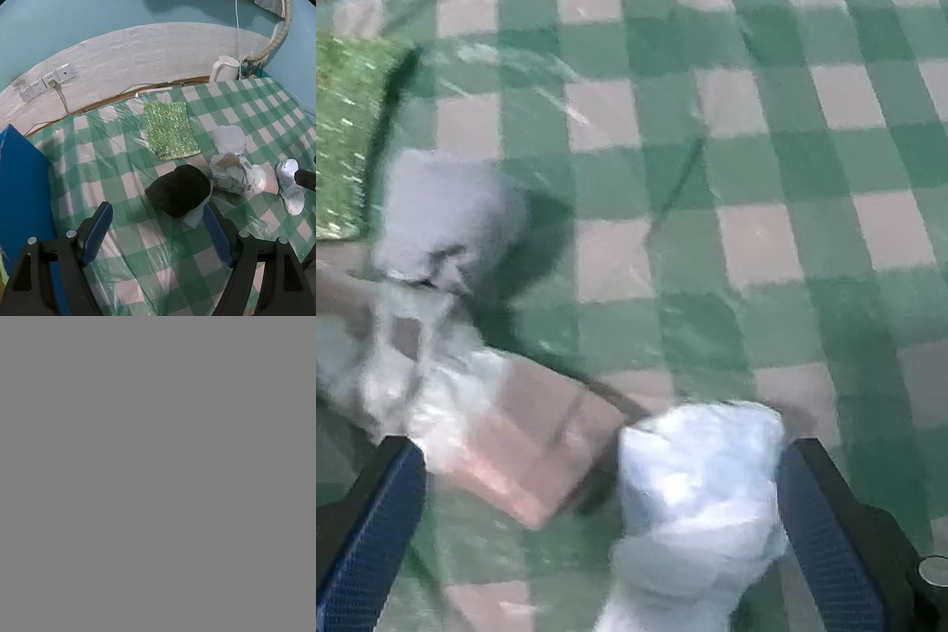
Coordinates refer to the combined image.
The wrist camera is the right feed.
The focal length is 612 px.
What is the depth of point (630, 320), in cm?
22.8
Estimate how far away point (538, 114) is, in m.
0.261
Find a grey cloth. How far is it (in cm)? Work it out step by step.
Pixel: (447, 218)
Edge pixels: (439, 291), (465, 156)
Size in the image = √((465 − 439)² + (291 − 156)²) = 137 px
Real size ≈ 4.7 cm
Depth = focal length × real size ÷ size in the image = 612 × 4.7 ÷ 137 = 21.0 cm
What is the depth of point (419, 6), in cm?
27.2
